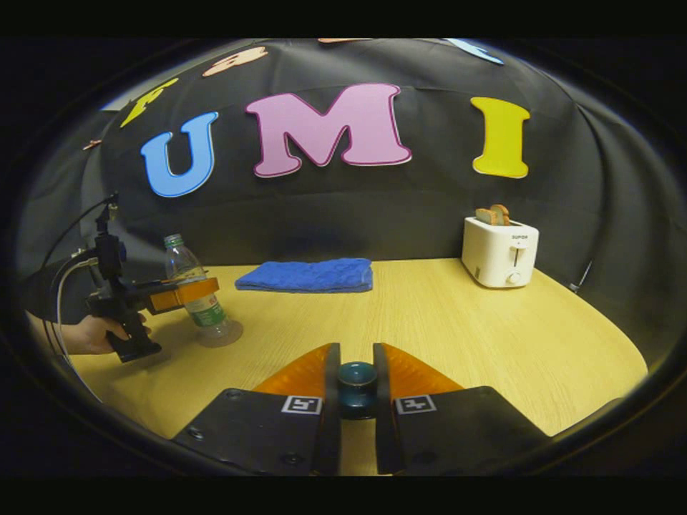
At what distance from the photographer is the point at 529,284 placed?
41.8cm

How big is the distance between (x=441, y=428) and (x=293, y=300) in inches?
18.09

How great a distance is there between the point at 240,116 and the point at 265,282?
1.615ft

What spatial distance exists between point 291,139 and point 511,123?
554mm

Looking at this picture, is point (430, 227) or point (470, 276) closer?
point (470, 276)

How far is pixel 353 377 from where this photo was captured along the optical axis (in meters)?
0.098

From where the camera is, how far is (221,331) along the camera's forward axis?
0.337 m

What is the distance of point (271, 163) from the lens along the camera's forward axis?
0.502m

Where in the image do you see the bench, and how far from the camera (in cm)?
(440, 322), 35.1 cm

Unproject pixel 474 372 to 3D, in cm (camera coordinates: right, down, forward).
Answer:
(16.6, 16.7, 22.5)

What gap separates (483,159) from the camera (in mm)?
443

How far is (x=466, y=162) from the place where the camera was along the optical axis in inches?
18.11

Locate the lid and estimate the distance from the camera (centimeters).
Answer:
(356, 386), 9.2 centimeters

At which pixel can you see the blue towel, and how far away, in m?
(304, 276), 0.558 m

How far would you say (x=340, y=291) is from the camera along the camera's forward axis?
1.645ft

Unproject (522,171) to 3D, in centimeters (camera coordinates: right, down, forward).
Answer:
(46.6, -26.4, 42.7)

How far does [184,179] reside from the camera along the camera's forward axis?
1.689ft

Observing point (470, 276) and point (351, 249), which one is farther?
point (351, 249)

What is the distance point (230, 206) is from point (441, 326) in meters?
0.608

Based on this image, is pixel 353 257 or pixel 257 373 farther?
pixel 353 257
